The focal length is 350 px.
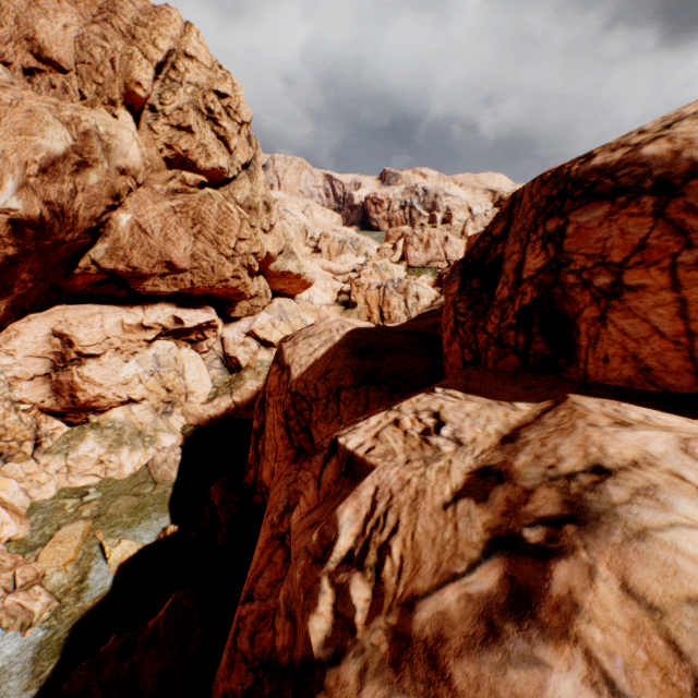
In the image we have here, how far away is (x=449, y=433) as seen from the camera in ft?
23.7

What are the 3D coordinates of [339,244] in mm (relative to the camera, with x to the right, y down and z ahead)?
(-2088, -23465, 78625)

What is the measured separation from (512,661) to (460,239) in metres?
61.9

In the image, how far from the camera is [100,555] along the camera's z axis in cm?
2012

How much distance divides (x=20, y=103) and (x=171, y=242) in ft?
35.6

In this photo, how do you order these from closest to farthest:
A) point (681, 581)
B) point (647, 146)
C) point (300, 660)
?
point (681, 581)
point (300, 660)
point (647, 146)

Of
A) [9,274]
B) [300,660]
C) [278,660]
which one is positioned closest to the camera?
[300,660]

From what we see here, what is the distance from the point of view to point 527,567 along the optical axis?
12.6ft

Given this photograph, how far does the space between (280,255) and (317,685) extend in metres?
38.6

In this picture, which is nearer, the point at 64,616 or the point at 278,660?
the point at 278,660

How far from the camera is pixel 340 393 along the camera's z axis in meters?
14.8

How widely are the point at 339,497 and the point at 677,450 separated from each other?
17.2 ft

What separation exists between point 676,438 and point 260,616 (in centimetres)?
1279

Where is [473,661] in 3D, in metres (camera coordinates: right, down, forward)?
(1.20, 3.00, 3.36)

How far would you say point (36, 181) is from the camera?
19.2 meters

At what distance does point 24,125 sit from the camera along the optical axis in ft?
62.0

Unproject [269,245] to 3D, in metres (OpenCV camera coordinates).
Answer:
(-8.28, -10.79, 36.53)

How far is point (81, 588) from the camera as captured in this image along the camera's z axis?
60.1ft

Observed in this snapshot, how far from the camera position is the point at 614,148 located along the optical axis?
8383 mm

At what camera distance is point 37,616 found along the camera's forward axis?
16.5m

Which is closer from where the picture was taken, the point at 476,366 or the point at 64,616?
the point at 476,366

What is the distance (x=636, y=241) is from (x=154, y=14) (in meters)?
39.0

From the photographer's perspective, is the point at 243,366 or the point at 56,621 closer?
the point at 56,621
